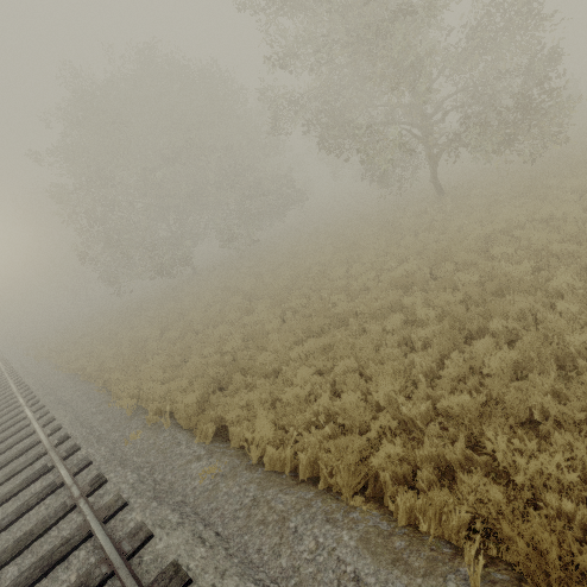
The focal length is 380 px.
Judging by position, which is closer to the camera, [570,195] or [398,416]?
[398,416]

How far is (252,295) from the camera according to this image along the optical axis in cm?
1812

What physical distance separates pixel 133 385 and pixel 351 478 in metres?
8.96

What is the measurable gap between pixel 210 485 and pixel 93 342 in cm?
2038

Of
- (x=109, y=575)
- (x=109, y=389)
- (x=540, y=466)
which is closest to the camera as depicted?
(x=540, y=466)

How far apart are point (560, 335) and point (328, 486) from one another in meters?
4.61

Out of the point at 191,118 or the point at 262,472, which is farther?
the point at 191,118

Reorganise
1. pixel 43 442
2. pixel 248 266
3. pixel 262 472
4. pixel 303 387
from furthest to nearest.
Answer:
pixel 248 266
pixel 43 442
pixel 303 387
pixel 262 472

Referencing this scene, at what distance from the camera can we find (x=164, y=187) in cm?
2743

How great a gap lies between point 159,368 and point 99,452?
498cm

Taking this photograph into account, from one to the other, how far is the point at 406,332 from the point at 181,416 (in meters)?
5.44

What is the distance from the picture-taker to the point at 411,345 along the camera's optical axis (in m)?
8.49

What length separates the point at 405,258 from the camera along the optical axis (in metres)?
13.7

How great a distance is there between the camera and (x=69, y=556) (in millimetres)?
6035

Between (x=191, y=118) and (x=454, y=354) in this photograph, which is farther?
(x=191, y=118)

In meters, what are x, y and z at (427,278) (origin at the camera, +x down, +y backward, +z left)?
(-0.46, -10.95, -3.87)

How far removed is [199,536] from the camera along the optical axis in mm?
5343

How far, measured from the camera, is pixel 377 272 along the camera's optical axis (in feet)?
43.4

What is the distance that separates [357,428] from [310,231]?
2241 cm

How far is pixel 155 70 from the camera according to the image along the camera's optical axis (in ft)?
86.1

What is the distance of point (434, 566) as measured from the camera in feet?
12.8

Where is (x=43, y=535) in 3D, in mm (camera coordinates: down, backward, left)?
(4021, -6832, 4196)
